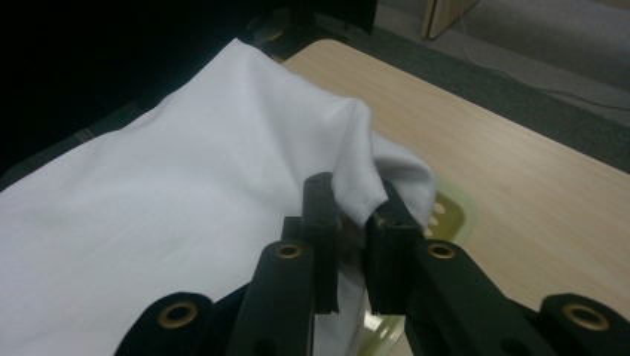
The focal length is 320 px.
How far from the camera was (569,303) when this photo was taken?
57 mm

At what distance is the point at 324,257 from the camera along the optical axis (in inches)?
3.05

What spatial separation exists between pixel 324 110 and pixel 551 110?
1.51 metres

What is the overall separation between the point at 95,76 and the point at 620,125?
5.849 feet

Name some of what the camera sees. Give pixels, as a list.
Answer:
- cloth (184, 223)

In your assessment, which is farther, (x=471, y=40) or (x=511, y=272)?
(x=471, y=40)

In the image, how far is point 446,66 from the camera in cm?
146.4

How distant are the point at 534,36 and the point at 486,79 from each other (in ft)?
1.44

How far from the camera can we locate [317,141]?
0.419ft

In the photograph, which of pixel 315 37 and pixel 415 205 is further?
pixel 315 37

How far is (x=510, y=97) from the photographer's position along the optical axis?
4.372 feet

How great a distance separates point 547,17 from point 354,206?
2.12 meters

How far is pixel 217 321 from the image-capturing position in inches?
2.38

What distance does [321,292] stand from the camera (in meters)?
0.08

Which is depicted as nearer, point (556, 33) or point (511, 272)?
point (511, 272)

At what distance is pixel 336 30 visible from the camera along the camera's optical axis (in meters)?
1.69

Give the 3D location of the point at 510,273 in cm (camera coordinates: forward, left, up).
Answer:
(24.7, -15.1, -7.4)

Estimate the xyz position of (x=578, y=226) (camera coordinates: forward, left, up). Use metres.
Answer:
(0.266, -0.219, -0.040)
